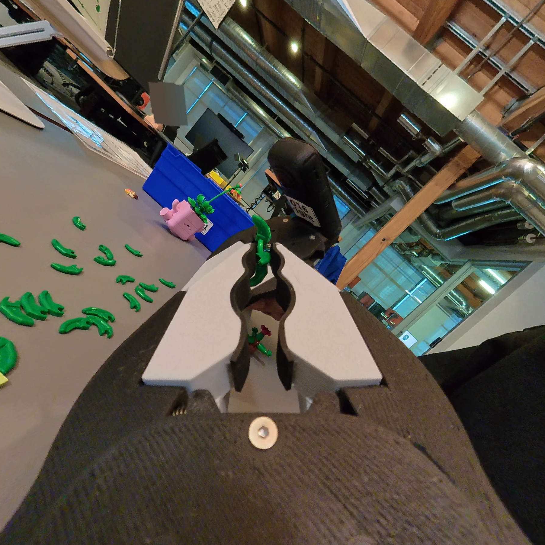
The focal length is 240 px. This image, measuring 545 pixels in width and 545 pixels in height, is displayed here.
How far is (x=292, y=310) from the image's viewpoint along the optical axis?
0.086m

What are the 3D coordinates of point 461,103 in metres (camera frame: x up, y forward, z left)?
(1.484, 2.152, -1.663)

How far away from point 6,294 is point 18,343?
0.033 m

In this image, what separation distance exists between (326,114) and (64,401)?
537.2 cm

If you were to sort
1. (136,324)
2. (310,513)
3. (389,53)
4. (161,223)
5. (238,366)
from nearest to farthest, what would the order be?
(310,513)
(238,366)
(136,324)
(161,223)
(389,53)

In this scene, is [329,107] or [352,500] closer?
[352,500]

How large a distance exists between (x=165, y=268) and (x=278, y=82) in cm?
556.1

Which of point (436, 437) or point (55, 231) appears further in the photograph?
point (55, 231)

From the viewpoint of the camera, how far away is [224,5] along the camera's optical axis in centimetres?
181.8

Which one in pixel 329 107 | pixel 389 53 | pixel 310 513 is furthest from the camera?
pixel 329 107

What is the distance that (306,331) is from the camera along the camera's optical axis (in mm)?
79

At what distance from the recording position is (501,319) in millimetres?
2524

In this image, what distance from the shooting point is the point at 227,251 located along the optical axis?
0.783 ft

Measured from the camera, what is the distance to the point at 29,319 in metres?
0.122

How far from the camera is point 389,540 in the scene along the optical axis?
0.128 feet

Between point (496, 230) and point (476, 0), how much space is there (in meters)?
2.499

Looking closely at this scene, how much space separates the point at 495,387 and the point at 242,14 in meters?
6.040

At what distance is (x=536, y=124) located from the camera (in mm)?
2493

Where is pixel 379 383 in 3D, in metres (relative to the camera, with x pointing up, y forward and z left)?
(-0.029, 0.065, -0.028)

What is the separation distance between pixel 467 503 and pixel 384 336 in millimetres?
39

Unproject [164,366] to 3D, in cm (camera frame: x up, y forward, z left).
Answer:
(-2.6, 6.7, 3.0)

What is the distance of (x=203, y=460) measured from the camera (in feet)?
0.153

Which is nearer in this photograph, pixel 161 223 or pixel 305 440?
pixel 305 440
